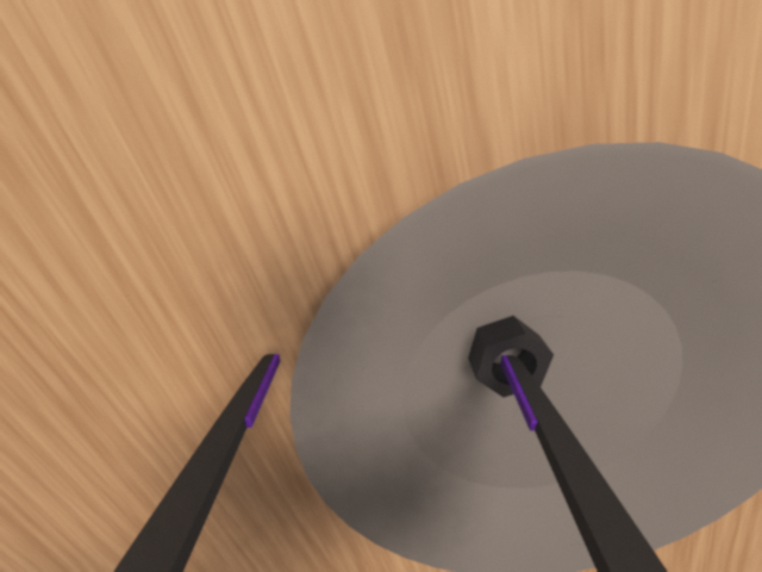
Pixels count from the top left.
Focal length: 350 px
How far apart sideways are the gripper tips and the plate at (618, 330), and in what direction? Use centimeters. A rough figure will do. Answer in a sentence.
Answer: To line the gripper up with the plate at (618, 330), it needs to move 9 centimeters right.
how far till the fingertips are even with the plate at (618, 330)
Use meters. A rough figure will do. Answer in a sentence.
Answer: Ignoring sideways offset, the plate at (618, 330) is ahead of the fingertips along the tool axis by 0.01 meters.
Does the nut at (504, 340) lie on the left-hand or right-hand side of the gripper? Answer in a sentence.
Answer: In the photo, the nut at (504, 340) is found to the right of the gripper.
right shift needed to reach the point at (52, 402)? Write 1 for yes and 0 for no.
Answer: 0
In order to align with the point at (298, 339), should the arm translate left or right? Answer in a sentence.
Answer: From the hand's current position, the point at (298, 339) is to the left.
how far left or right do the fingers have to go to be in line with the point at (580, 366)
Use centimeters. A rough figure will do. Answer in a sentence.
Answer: Measured left/right from the fingertips, the point at (580, 366) sits 8 centimeters right.
